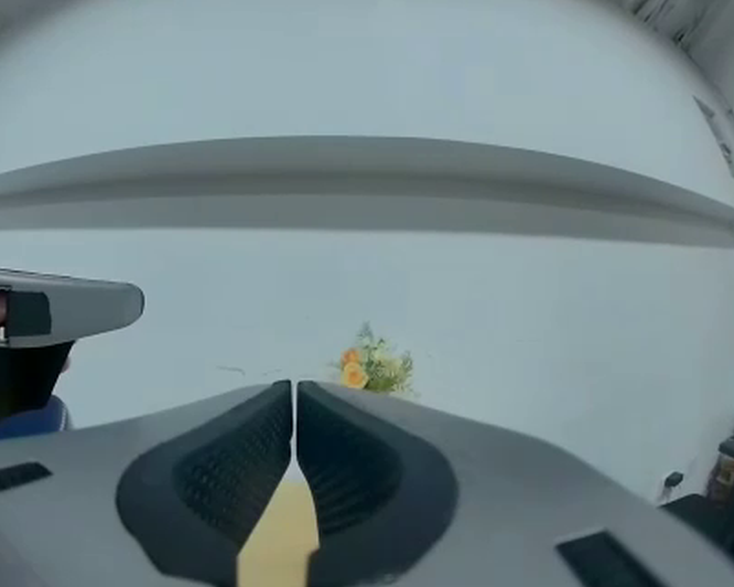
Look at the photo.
How much more remote from the camera is the spot at pixel <138, 209> than the spot at pixel <96, 315>? -> Around 49.2 cm
How far does the camera sit from the spot at pixel <462, 181>? -> Around 77.7 cm
How far is the spot at pixel <546, 169> away from the spot at pixel <96, 315>? -> Around 98.7 cm
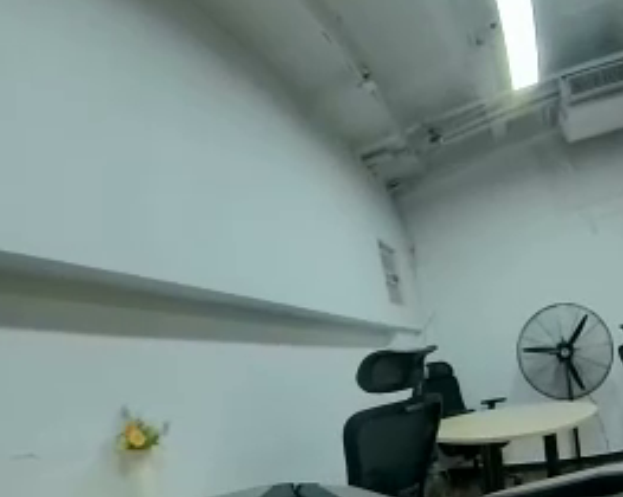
How much more remote from the camera is the spot at pixel <557, 202> than the spot at pixel <567, 403>? -> Around 145.5 cm
How far does the camera sit from the spot at pixel <93, 65>? -> Around 116.3 cm
How far is the spot at pixel <567, 403> away from the spot at pixel <320, 143>? -> Around 259.6 cm
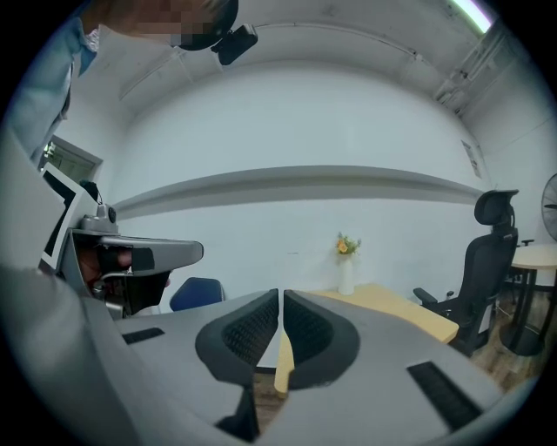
How much more remote from the camera is the spot at pixel <241, 145> than the spot at pixel <355, 246>? -> Around 11.0 cm
How far does the camera sit from the spot at pixel <180, 150>? -> Around 81.7 cm
How far is the spot at pixel <218, 240> away from the spot at pixel <359, 163>? -> Around 109.7 cm
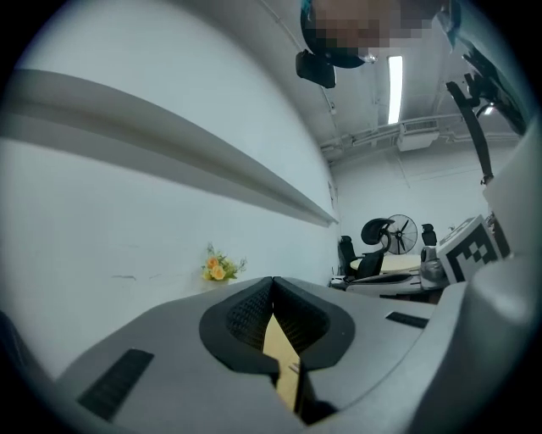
How much more remote from the camera is the spot at pixel <332, 164> than the spot at pixel <371, 207>? -> Around 77.3 cm
How far does the camera sit from the spot at pixel <380, 158>? -> Around 265.6 cm
How far is the spot at pixel <380, 158> away from the spot at pixel <277, 186>? -> Around 367.6 cm
